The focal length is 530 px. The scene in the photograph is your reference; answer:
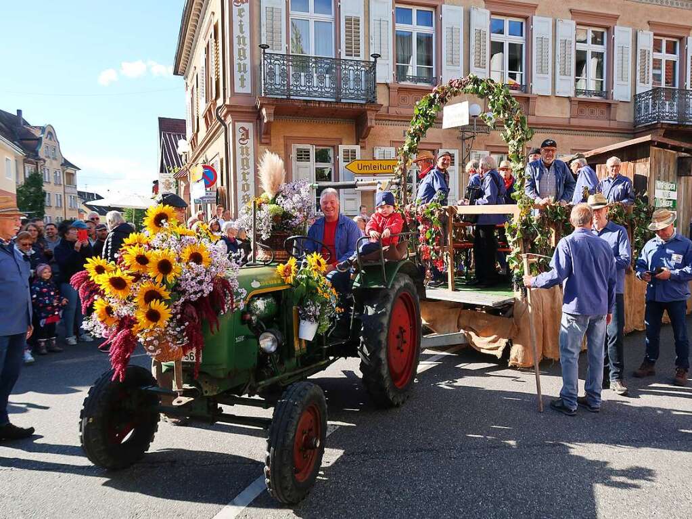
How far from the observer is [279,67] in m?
13.1

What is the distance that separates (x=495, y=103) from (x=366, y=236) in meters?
2.84

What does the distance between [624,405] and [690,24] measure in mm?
17470

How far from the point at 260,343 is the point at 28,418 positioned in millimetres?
2736

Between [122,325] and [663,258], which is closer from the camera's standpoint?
[122,325]

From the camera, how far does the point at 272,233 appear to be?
4.48 m

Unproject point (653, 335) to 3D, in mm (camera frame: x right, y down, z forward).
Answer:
(3231, 803, 5535)

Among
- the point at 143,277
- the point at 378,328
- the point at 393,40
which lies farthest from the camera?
the point at 393,40

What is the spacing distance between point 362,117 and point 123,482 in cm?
1185

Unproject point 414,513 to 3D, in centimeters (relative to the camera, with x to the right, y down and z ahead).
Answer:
(37, 139, 289)

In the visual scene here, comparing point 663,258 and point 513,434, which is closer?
point 513,434

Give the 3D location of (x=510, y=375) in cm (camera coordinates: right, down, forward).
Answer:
(173, 123, 555)

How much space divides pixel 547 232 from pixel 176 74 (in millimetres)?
22394

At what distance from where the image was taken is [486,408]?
455 centimetres

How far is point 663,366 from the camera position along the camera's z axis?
596 centimetres

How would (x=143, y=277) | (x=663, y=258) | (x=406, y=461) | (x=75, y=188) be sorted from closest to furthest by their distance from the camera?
(x=143, y=277), (x=406, y=461), (x=663, y=258), (x=75, y=188)

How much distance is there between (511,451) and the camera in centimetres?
368

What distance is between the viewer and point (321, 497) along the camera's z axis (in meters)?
3.09

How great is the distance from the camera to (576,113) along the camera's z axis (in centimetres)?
1602

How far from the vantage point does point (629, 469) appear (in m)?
3.42

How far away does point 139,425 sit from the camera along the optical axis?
3.50m

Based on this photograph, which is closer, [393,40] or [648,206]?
[648,206]

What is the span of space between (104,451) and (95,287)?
1.06 m
